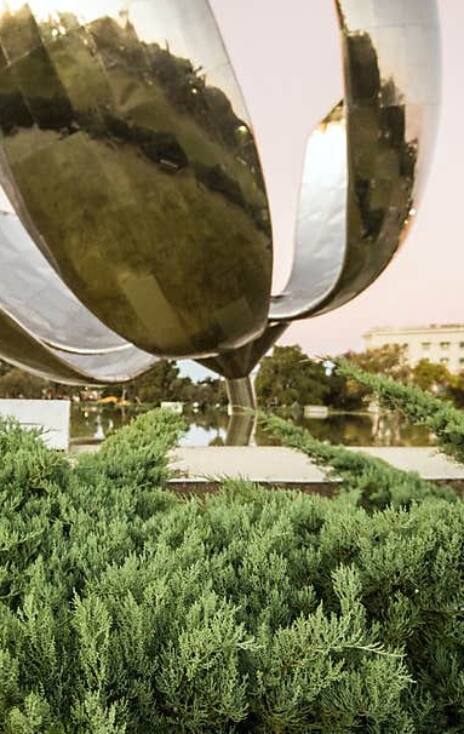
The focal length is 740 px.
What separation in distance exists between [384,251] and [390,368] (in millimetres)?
28840

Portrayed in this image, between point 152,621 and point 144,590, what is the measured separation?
7.2 inches

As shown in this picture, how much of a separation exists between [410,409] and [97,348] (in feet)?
10.8

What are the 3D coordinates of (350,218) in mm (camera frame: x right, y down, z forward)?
(774, -955, 5281)

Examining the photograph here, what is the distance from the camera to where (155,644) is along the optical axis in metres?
1.38

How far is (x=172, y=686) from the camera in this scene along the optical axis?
1.30 metres

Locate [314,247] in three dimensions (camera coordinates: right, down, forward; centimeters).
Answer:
(76, -109, 744)

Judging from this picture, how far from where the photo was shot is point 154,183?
427 cm

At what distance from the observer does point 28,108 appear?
13.7 ft

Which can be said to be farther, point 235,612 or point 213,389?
point 213,389

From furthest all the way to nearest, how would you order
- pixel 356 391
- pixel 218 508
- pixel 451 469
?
pixel 356 391
pixel 451 469
pixel 218 508

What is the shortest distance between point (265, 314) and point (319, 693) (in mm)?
3979

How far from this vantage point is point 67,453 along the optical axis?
3561mm

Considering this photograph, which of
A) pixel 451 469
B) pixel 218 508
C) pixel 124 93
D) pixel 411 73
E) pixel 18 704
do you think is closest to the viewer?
pixel 18 704

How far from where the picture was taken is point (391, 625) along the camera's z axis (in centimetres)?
163

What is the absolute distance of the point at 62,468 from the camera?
293 cm

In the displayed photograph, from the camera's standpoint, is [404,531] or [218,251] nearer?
[404,531]

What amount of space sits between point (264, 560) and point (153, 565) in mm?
323

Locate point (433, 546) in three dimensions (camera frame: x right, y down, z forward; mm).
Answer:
(456, 419, 1691)

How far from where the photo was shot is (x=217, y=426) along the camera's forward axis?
66.4 feet

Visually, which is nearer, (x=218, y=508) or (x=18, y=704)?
(x=18, y=704)

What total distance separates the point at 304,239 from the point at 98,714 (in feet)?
22.2

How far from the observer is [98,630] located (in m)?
1.33
